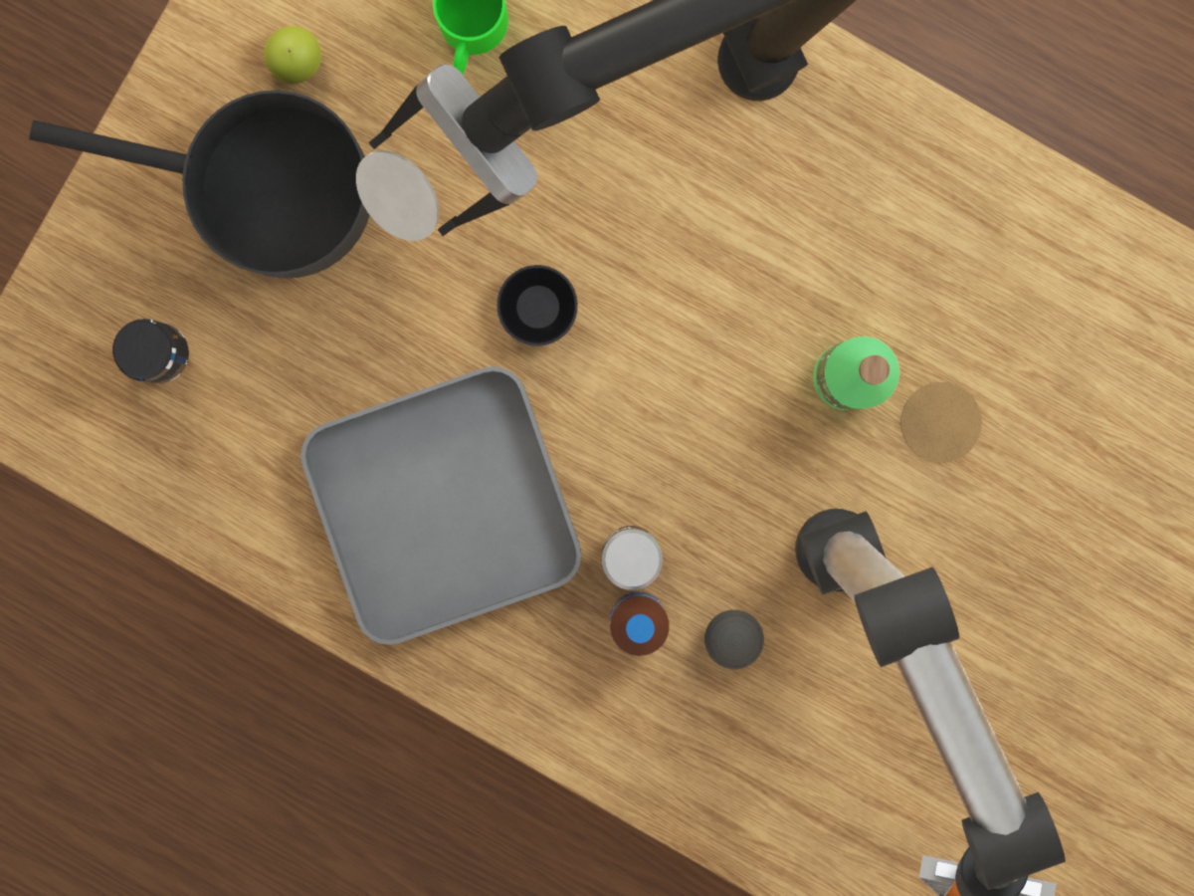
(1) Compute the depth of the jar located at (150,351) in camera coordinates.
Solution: 2.83m
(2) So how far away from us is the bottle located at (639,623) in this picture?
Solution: 2.82m
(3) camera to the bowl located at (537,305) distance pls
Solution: 2.95m
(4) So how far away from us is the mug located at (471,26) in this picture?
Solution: 2.95m
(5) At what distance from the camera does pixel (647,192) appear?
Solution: 2.95m
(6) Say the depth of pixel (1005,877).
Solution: 2.44m
